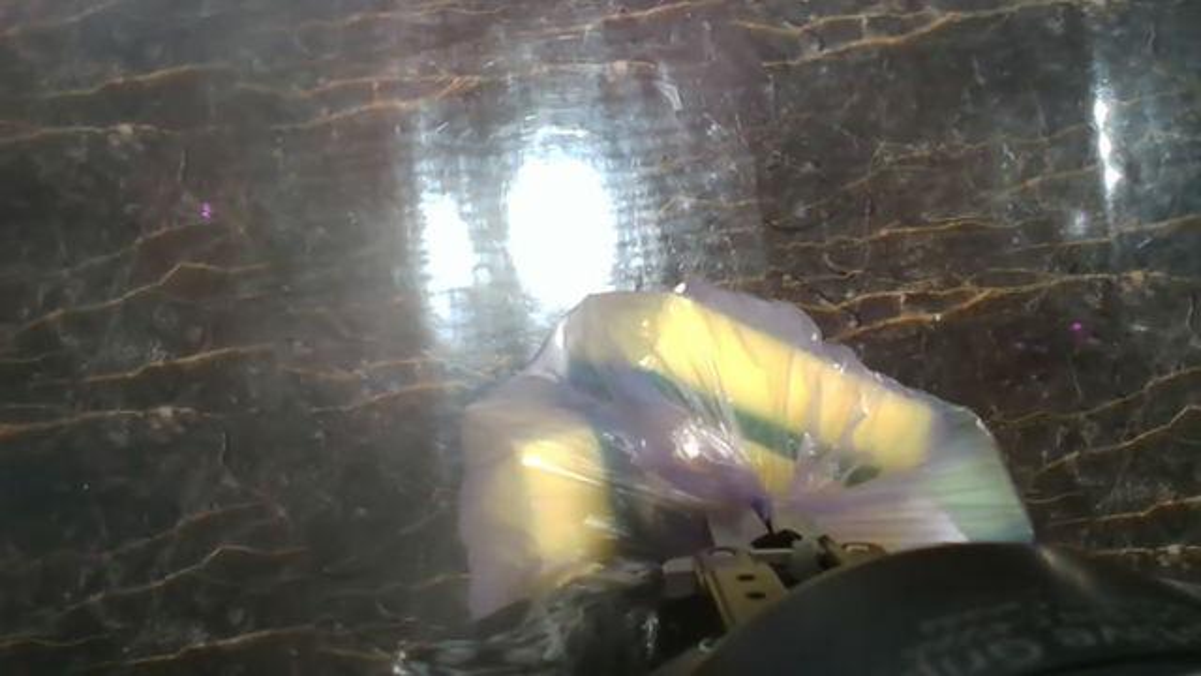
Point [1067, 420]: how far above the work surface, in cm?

It's 0.0 cm up.

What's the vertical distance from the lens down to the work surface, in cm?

The camera is at 44.7 cm.

